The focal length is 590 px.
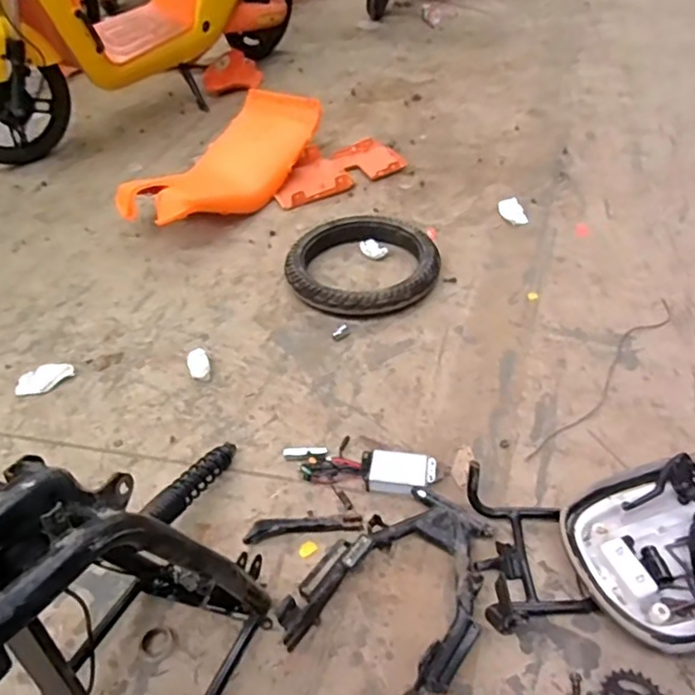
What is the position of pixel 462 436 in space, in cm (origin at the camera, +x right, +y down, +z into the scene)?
(21.4, 16.6, 109.5)

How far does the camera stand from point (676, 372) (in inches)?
46.51

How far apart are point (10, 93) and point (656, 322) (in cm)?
187.7

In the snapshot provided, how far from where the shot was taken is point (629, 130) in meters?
1.994

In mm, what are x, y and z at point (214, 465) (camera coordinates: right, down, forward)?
(-235, 210, 1036)

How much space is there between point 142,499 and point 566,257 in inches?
43.99

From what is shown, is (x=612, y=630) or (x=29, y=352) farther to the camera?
(x=29, y=352)

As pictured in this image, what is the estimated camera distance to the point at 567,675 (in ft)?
2.562

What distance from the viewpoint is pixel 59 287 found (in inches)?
58.22

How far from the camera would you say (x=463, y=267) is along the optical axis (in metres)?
1.462

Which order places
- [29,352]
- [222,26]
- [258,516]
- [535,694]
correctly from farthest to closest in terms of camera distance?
[222,26] > [29,352] > [258,516] > [535,694]

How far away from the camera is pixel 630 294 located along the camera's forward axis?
1.362 metres

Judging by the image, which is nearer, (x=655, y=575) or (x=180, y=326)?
(x=655, y=575)

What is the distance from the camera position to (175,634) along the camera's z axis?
85.3cm

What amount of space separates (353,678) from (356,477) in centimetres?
33.2

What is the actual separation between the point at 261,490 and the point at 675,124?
1839 mm

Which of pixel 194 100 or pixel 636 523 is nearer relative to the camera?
pixel 636 523

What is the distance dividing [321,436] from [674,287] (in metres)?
0.895

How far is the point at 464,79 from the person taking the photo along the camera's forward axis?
2.326m

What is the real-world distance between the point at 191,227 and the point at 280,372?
0.636 metres

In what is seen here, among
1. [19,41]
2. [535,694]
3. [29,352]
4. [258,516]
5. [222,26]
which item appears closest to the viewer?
[535,694]

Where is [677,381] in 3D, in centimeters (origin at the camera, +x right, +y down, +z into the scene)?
(65.0, 6.9, 116.3)

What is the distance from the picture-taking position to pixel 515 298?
1382mm
